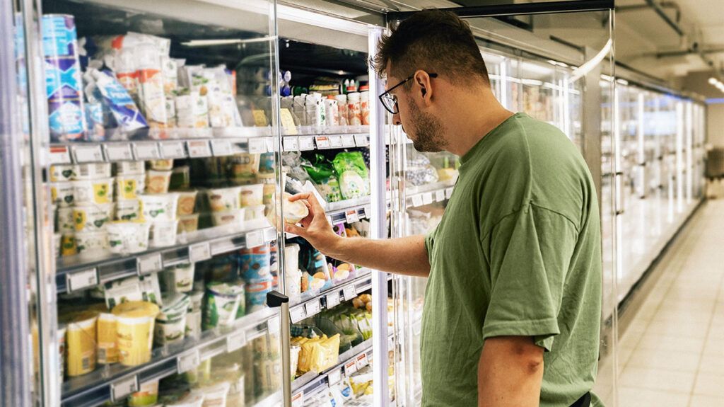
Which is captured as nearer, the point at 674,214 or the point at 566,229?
the point at 566,229

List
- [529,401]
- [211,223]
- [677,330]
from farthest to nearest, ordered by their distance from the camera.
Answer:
[677,330] > [211,223] > [529,401]

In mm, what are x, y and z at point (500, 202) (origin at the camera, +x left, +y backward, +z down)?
(-276, -1350, -1)

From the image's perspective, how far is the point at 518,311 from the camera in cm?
131

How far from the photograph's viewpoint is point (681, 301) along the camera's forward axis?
6.90 meters

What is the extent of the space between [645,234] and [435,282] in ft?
27.5

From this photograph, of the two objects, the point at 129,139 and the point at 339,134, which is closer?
the point at 129,139

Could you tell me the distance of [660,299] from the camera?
22.9 feet

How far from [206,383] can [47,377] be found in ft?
1.70

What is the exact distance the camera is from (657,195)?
1084 cm

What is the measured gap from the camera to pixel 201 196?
168 centimetres

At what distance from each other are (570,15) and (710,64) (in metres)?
15.8

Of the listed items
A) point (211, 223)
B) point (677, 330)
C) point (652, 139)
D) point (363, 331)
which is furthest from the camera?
point (652, 139)

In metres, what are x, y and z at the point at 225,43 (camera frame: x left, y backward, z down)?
(0.34, -1.70, -0.40)

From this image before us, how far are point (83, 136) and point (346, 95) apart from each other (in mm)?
1822

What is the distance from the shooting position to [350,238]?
2.19m

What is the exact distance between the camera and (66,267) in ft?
4.20

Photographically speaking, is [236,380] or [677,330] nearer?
[236,380]

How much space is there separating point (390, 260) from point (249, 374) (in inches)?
22.5

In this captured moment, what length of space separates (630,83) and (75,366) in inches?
314

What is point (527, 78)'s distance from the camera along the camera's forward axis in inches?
118

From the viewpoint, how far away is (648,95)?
419 inches

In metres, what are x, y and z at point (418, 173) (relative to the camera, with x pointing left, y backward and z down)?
(-0.26, -3.15, -0.14)
